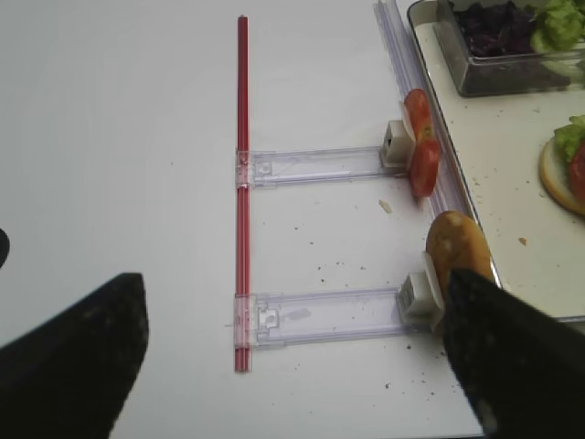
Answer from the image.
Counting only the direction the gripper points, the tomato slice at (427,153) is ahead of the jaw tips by 23.2 centimeters.
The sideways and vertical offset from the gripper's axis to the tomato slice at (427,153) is 10.5 centimeters right and 2.4 centimeters down.
